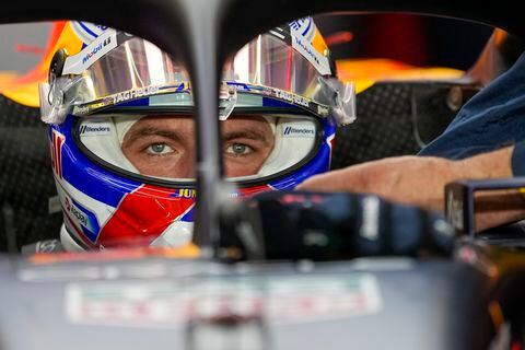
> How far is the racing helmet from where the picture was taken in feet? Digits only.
4.8
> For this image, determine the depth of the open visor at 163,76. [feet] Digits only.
4.8
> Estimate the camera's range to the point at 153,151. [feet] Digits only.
4.9
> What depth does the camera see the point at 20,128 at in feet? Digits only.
5.3
